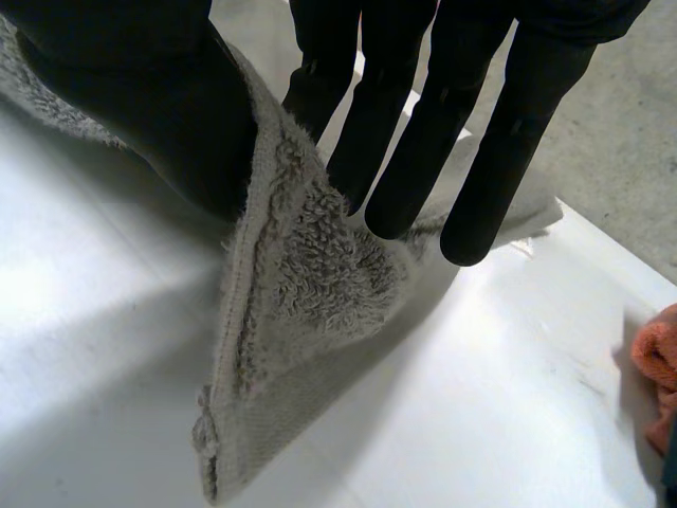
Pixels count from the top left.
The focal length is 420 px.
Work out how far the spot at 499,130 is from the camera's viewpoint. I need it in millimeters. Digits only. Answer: 118
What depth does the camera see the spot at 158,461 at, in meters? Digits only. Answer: 0.104
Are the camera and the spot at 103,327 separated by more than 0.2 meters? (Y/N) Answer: N
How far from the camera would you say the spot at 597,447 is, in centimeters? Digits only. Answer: 19.1
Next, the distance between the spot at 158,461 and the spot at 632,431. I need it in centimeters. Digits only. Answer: 22.8
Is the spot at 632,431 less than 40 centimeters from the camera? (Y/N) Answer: Y
